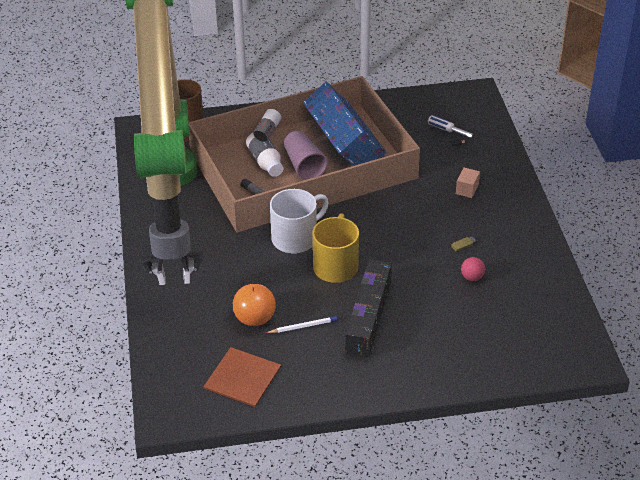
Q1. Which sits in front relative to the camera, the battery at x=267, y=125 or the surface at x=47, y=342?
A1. the battery at x=267, y=125

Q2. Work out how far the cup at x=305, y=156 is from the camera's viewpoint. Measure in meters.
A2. approx. 2.36 m

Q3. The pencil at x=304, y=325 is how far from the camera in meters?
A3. approx. 2.12 m

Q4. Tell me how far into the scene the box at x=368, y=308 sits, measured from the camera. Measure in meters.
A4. approx. 2.09 m

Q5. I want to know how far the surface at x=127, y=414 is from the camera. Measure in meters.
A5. approx. 2.86 m

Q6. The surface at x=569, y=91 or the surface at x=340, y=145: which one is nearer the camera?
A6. the surface at x=340, y=145

